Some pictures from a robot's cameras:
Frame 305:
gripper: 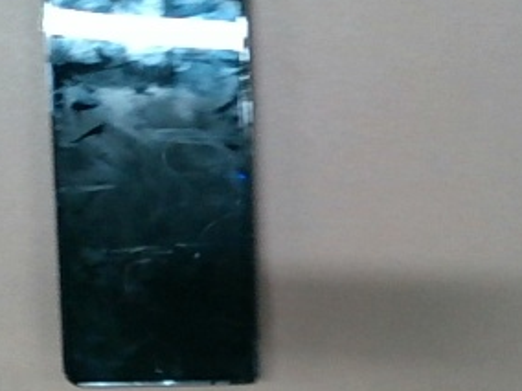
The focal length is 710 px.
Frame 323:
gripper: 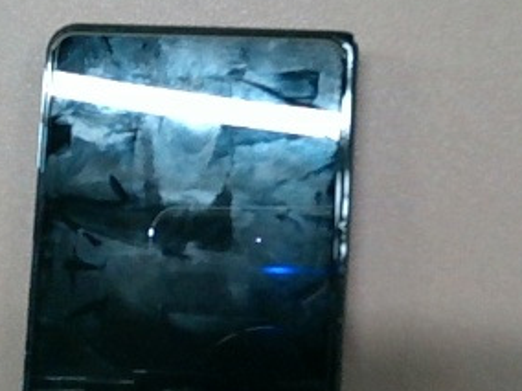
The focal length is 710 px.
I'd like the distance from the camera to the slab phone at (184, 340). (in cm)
16.1 cm, roughly.
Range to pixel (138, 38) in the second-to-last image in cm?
Depth: 25.2 cm.
